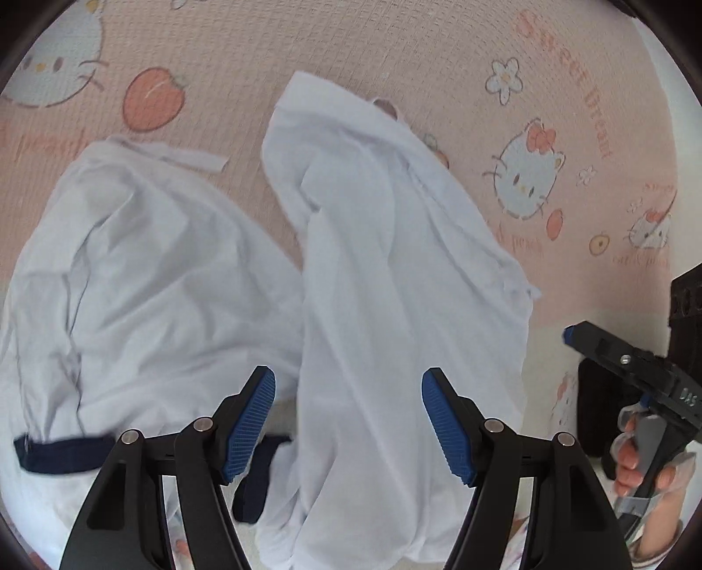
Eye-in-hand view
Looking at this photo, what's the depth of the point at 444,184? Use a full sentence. The point at 444,184 lies at roughly 0.231 m from the camera.
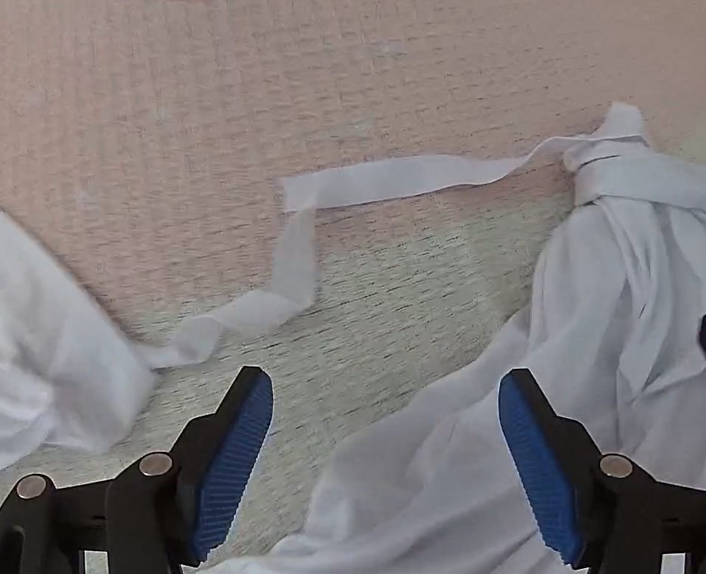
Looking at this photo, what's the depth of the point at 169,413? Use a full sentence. The point at 169,413 lies at roughly 0.162 m from the camera.
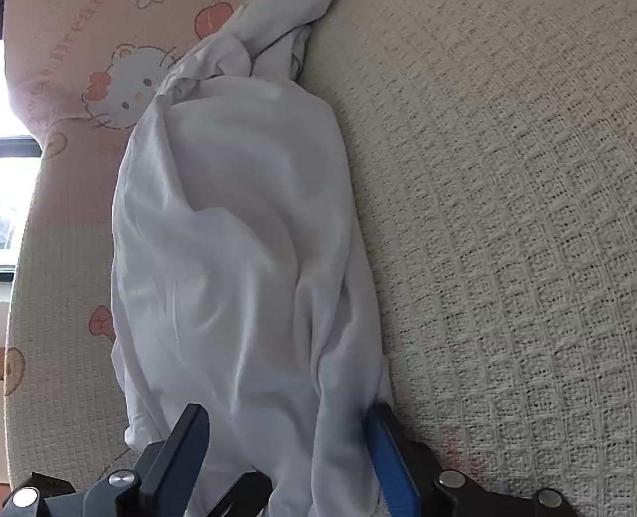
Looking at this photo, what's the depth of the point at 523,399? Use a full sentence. The point at 523,399 lies at roughly 0.072 m from the camera.
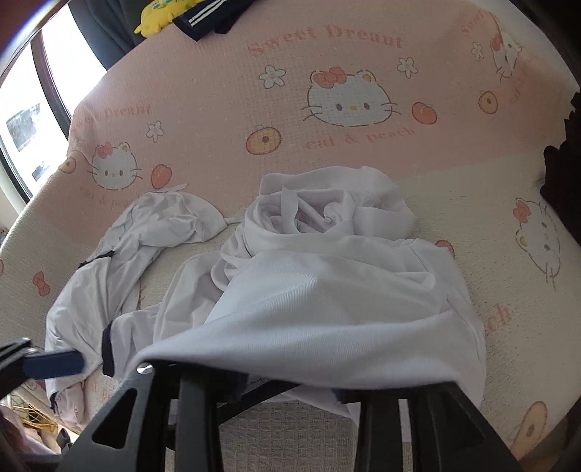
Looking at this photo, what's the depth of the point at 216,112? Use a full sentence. The point at 216,112 lies at roughly 0.380 m from the camera.
